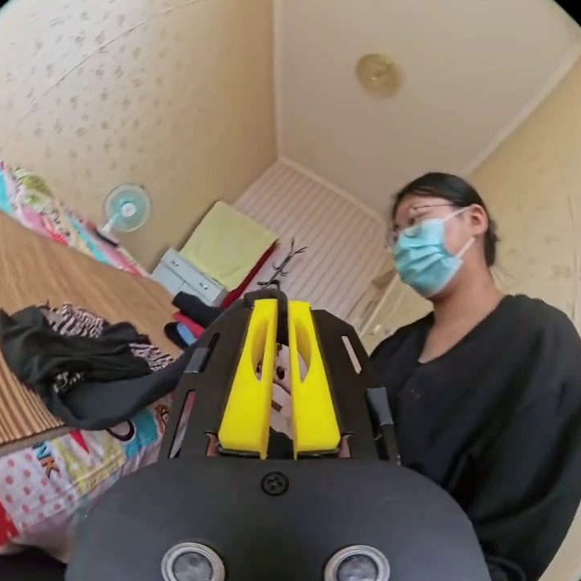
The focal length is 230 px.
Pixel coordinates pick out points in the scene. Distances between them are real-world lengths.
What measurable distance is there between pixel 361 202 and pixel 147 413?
14.771 ft

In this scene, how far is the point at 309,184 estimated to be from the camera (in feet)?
13.655

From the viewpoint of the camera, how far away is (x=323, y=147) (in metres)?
3.484

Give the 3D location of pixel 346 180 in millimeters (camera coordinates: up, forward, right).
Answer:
(1994, 3855, 1020)

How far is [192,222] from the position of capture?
3333 mm

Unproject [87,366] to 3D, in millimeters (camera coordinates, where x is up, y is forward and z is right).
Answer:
(-154, 355, -434)

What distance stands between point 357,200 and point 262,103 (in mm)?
2413

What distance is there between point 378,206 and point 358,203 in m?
0.398

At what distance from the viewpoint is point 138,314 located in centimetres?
101.9

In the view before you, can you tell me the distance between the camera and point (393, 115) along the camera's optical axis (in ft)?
7.491

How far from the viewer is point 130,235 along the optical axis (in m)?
2.372

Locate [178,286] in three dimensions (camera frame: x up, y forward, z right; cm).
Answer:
(6.8, 304.8, -159.9)

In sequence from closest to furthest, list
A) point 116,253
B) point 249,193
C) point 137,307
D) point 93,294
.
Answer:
point 93,294
point 137,307
point 116,253
point 249,193

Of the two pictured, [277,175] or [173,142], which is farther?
[277,175]

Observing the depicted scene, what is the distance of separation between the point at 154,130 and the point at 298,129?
2461 mm

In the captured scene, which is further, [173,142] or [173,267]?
[173,267]

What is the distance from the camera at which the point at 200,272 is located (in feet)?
10.318

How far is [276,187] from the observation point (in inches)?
161.12

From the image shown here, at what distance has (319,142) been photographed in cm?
342.6

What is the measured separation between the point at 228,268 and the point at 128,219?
1662 millimetres

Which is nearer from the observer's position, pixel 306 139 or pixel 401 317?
pixel 401 317

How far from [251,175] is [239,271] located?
1.899 metres

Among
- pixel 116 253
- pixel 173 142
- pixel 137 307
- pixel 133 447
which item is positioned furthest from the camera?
pixel 173 142
